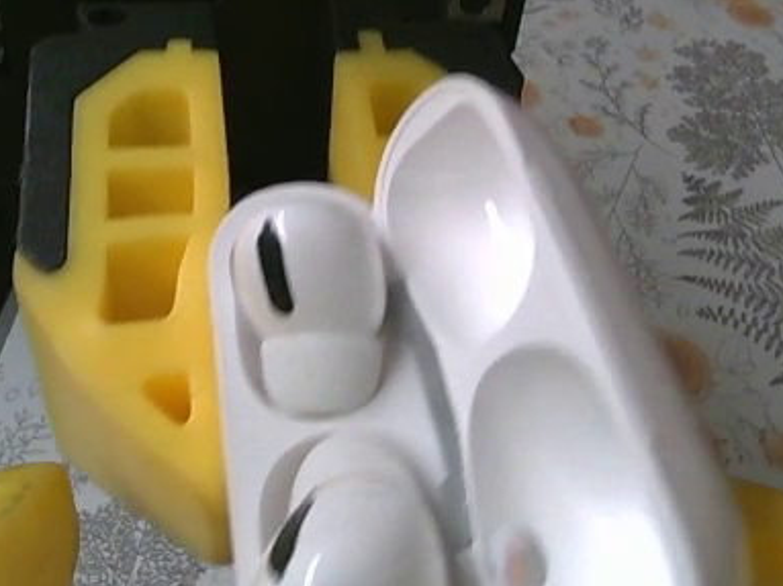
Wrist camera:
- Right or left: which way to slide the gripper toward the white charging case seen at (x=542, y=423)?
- To center on the white charging case seen at (x=542, y=423), the arm must translate right.
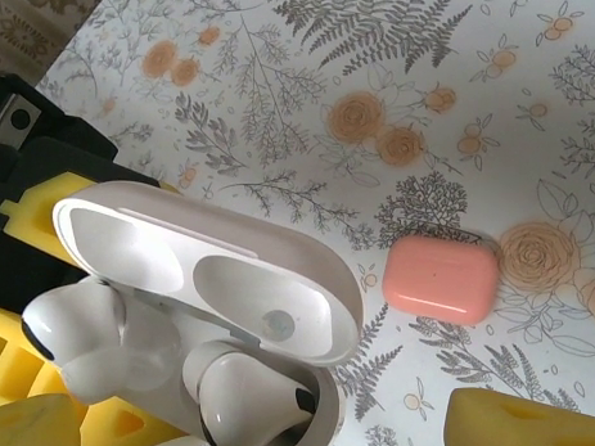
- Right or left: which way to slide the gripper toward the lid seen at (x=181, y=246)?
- To center on the lid seen at (x=181, y=246), the arm must translate left.
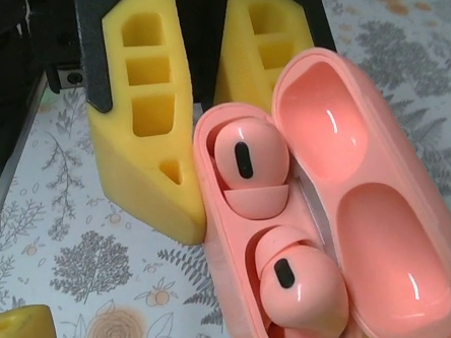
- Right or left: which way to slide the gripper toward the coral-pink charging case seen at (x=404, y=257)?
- To center on the coral-pink charging case seen at (x=404, y=257), the arm must translate right.
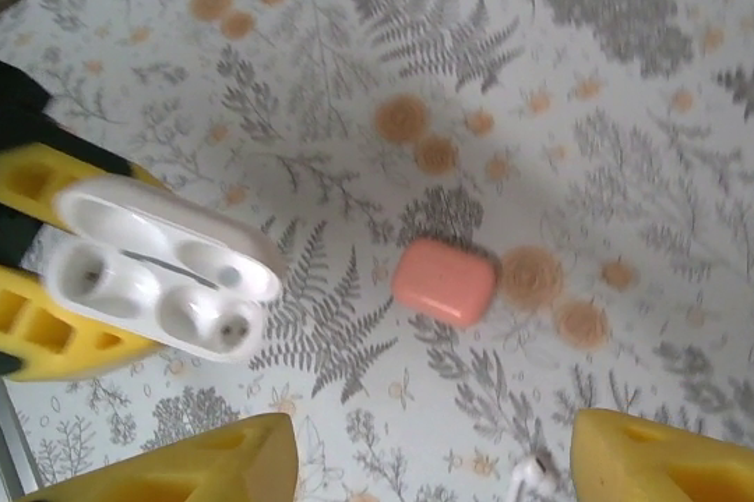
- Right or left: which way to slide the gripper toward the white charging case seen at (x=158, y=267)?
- To center on the white charging case seen at (x=158, y=267), the arm must translate left.
